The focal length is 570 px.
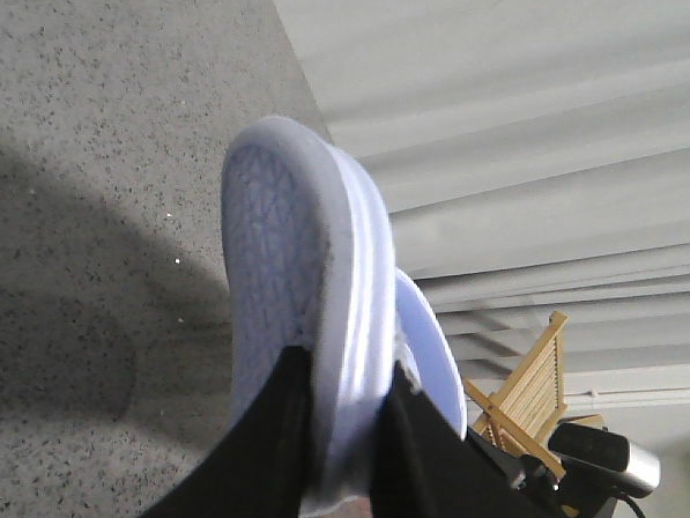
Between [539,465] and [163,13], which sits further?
[539,465]

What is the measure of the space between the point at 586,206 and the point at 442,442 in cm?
82.3

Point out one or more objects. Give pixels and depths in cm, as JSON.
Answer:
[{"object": "wooden chair", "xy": [527, 383], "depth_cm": 100.7}]

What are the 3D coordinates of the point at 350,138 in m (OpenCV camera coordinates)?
(0.007, -0.151, 0.703)

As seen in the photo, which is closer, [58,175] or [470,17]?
[58,175]

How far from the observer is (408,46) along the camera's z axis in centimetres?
61.7

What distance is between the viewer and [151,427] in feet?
0.995

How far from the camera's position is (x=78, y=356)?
0.842 ft

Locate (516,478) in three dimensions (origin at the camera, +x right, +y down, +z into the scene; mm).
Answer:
(103, 132, 354)

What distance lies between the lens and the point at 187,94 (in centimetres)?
37.1

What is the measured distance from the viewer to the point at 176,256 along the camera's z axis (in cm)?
33.9

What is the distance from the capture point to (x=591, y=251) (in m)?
0.916

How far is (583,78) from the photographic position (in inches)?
24.33

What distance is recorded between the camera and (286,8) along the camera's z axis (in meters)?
0.556

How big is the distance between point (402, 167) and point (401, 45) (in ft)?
0.621

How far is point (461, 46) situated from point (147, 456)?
0.512 meters

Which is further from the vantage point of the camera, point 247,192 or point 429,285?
point 429,285

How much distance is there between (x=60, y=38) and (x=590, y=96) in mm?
551
